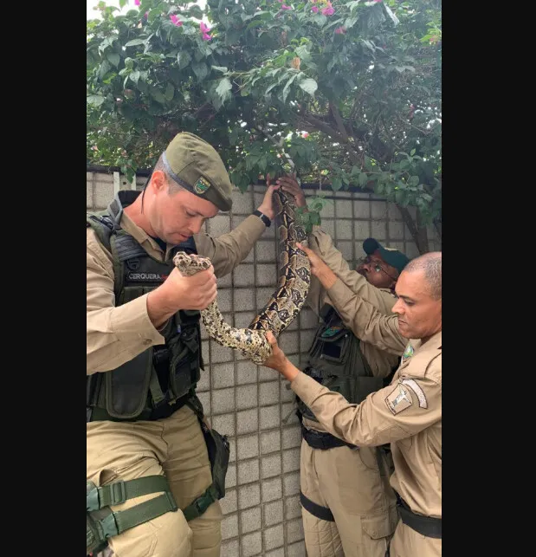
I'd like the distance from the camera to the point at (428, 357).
5.2 feet
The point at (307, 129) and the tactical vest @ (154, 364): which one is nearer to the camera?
The tactical vest @ (154, 364)
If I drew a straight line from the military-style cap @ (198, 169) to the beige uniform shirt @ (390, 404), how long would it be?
2.5 feet
